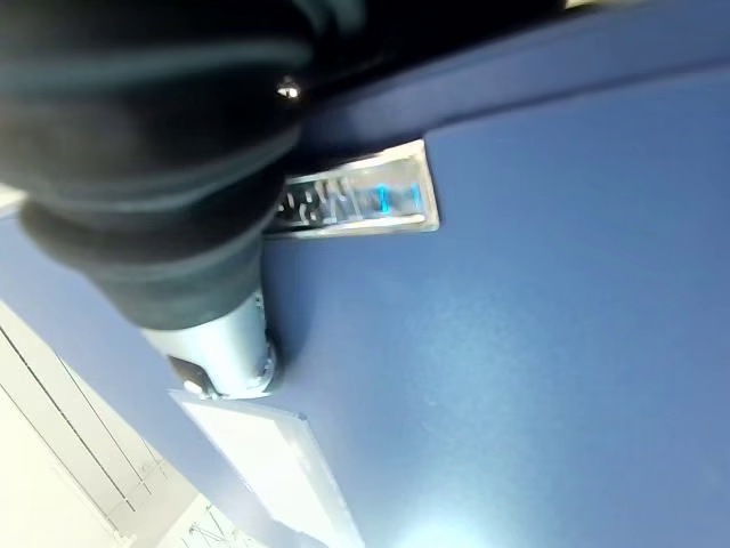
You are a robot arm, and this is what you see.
how much farther is the surface at x=252, y=297 compared to the surface at x=323, y=230
Measure in inches.
=> 1.0
If I'm looking through this camera, how far away is the surface at x=476, y=262 (inches)?
=> 2.9
Seen from the camera, which is farther off, the surface at x=111, y=147 or the surface at x=473, y=445?
=> surface at x=473, y=445
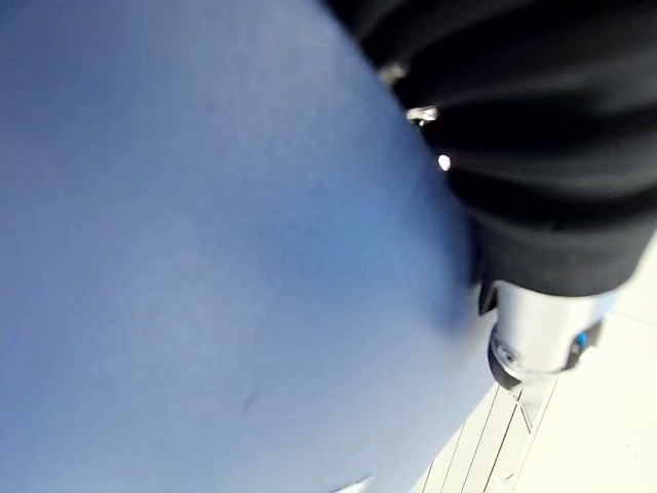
how much farther is the surface at x=352, y=187 compared to the surface at x=95, y=376
Measure in inches.
=> 1.0
If I'm looking through this camera, how far away is the surface at x=340, y=318 (inches)?
=> 4.8
Seen from the camera, which is farther off, the surface at x=71, y=157 or the surface at x=309, y=418?
=> surface at x=309, y=418
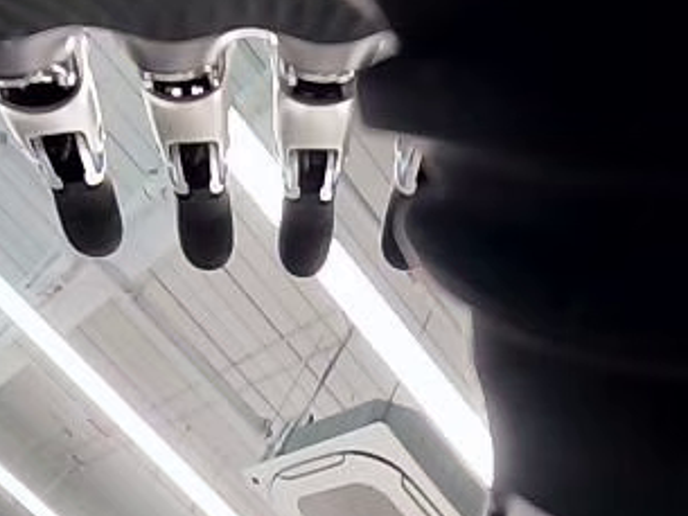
how much farther is the surface at x=66, y=208 compared to the surface at x=330, y=25
Measure in inches.
=> 3.9
If I'm looking through this camera, how far away is the surface at x=147, y=46 (inches)?
=> 4.3
Seen from the camera, which is farther off, the surface at x=321, y=25 or the surface at x=73, y=145?
=> surface at x=73, y=145
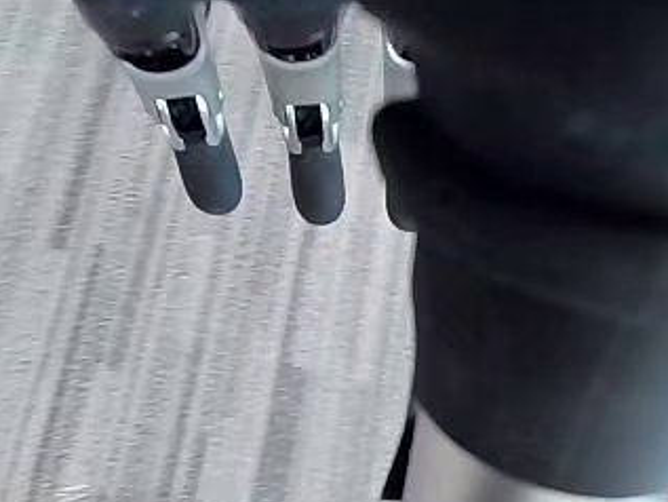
how much farther is the surface at x=352, y=454 compared to the surface at x=203, y=58
Measure in inches.
=> 18.8
If I'm looking through this camera, how far away is the surface at x=60, y=53 (inches)?
=> 27.7
